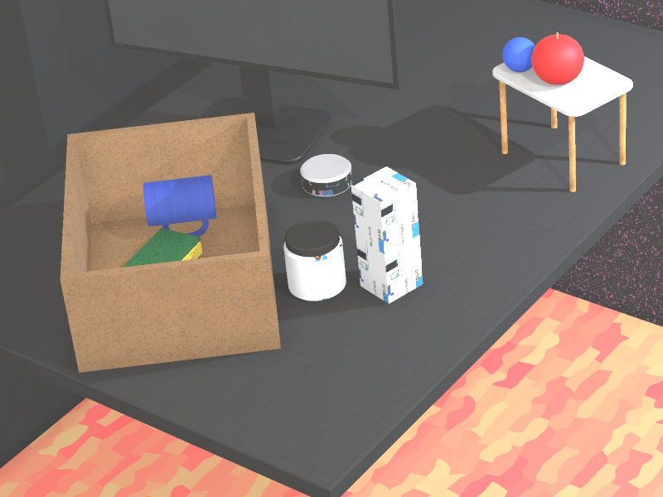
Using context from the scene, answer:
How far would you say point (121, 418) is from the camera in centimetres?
383.7

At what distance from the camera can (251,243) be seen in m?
3.10

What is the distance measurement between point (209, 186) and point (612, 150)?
68.8cm

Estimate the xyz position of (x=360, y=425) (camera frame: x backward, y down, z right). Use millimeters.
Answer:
(-2713, 247, 40)

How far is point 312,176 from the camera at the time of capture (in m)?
3.18

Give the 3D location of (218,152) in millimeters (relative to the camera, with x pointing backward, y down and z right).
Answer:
(-3123, -154, -182)

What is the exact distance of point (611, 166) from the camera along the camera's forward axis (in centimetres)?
319.5

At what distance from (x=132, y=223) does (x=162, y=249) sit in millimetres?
145

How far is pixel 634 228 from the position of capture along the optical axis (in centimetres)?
383.9

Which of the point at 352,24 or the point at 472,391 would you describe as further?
the point at 472,391

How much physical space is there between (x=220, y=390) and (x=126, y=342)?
160mm

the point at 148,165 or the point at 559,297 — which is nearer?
the point at 148,165

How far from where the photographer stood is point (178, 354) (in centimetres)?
286.2

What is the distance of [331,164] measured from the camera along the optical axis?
10.523 ft

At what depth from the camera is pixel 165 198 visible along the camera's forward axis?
304.8 cm

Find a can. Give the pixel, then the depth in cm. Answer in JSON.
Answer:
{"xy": [326, 175], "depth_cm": 318.2}

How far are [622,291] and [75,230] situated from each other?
4.672 feet

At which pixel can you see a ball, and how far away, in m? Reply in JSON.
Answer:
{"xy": [518, 54], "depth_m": 3.122}

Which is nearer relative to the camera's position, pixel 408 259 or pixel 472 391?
pixel 408 259
